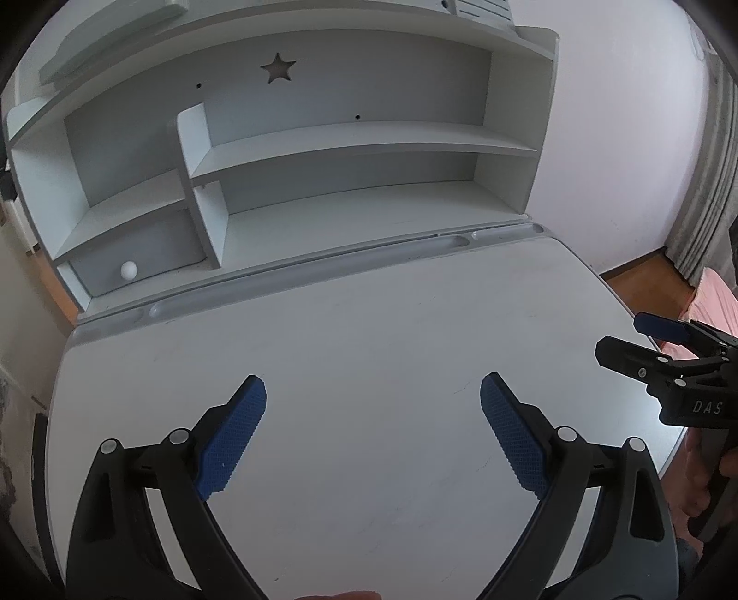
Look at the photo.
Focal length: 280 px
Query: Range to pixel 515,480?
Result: Roughly 15.9 cm.
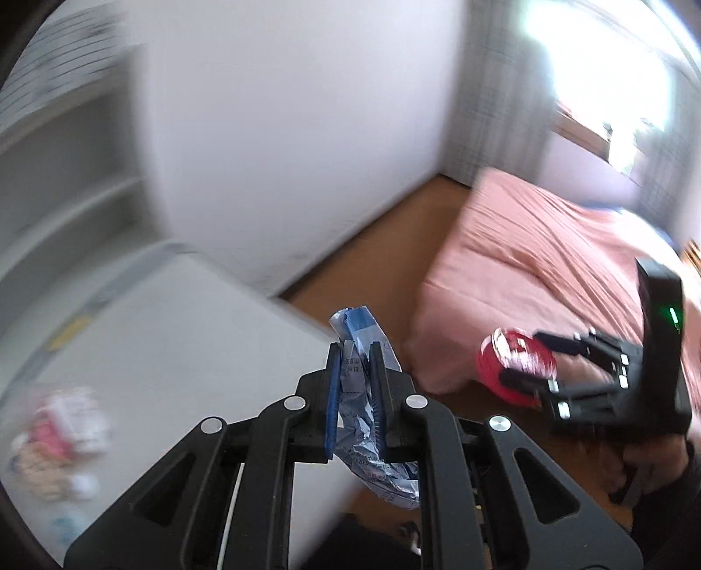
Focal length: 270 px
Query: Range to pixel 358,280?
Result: Roughly 131.5 cm.
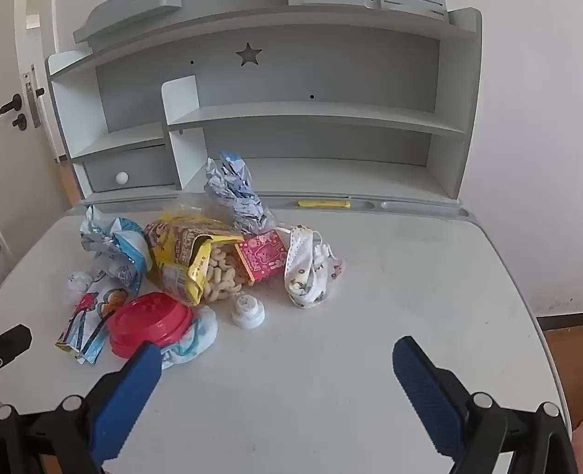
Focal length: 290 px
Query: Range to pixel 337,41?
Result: Roughly 42.8 cm.
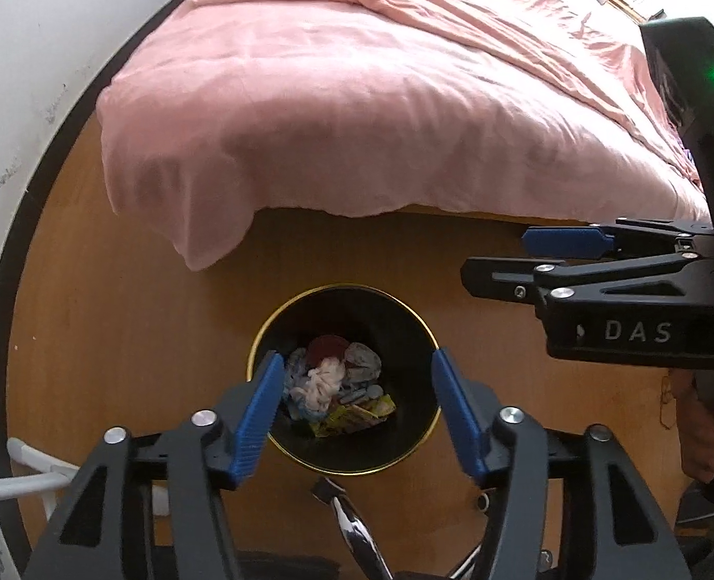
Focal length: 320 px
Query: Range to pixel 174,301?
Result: Roughly 59.4 cm.
